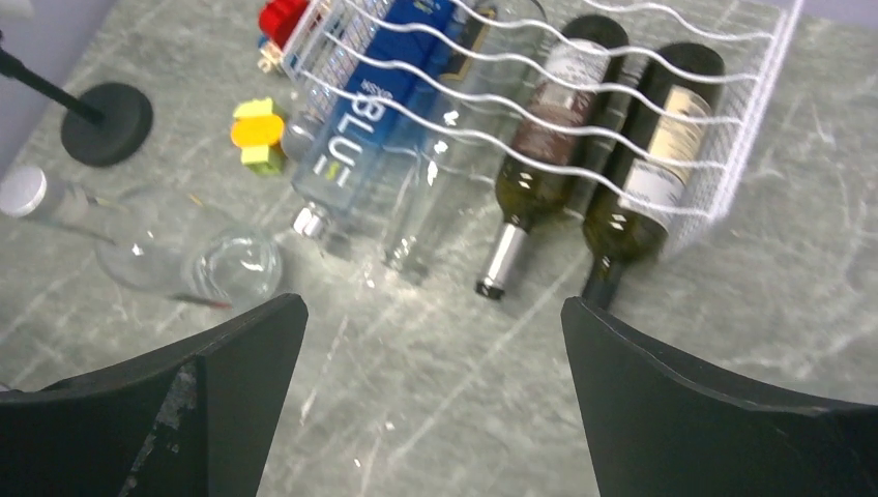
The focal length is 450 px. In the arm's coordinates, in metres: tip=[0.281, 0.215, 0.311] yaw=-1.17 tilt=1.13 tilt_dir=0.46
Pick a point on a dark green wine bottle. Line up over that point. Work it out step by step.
Dark green wine bottle: pixel (623, 227)
Where the gripper would land: (483, 344)
Gap right in the image ≈ 0.128 m
Gap up in the image ≈ 0.096 m
Image right, in the arm's axes = (cos(yaw), sin(yaw)) = (cos(-1.17), sin(-1.17)) = (0.390, -0.921)
Image up, in the arm's axes = (-sin(yaw), cos(yaw)) = (0.921, 0.390)
Move = gap right · image right + gap up · image up = 0.128 · (0.390, -0.921) + 0.096 · (0.921, 0.390) = (0.138, -0.080) m
Target = tip + move = (0.281, 0.215) + (0.138, -0.080) = (0.419, 0.135) m
Length of the move = √(0.138² + (-0.080)²) = 0.160 m
Lined up to begin with (within 0.02 m)? 0.160 ≥ 0.02, so no
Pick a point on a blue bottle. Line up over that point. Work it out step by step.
Blue bottle: pixel (333, 173)
Where the gripper would land: (483, 344)
Gap right in the image ≈ -0.137 m
Gap up in the image ≈ 0.157 m
Image right, in the arm's axes = (cos(yaw), sin(yaw)) = (cos(-1.17), sin(-1.17)) = (0.390, -0.921)
Image up, in the arm's axes = (-sin(yaw), cos(yaw)) = (0.921, 0.390)
Move = gap right · image right + gap up · image up = -0.137 · (0.390, -0.921) + 0.157 · (0.921, 0.390) = (0.091, 0.187) m
Target = tip + move = (0.281, 0.215) + (0.091, 0.187) = (0.372, 0.402) m
Length of the move = √(0.091² + 0.187²) = 0.208 m
Lined up to begin with (within 0.02 m)? 0.208 ≥ 0.02, so no
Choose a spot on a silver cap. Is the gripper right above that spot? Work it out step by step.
Silver cap: pixel (312, 217)
Where the gripper would land: (483, 344)
Gap right in the image ≈ -0.163 m
Gap up in the image ≈ 0.119 m
Image right, in the arm's axes = (cos(yaw), sin(yaw)) = (cos(-1.17), sin(-1.17)) = (0.390, -0.921)
Image up, in the arm's axes = (-sin(yaw), cos(yaw)) = (0.921, 0.390)
Move = gap right · image right + gap up · image up = -0.163 · (0.390, -0.921) + 0.119 · (0.921, 0.390) = (0.046, 0.197) m
Target = tip + move = (0.281, 0.215) + (0.046, 0.197) = (0.327, 0.412) m
Length of the move = √(0.046² + 0.197²) = 0.202 m
Lined up (within 0.02 m)? 0.202 ≥ 0.02, so no
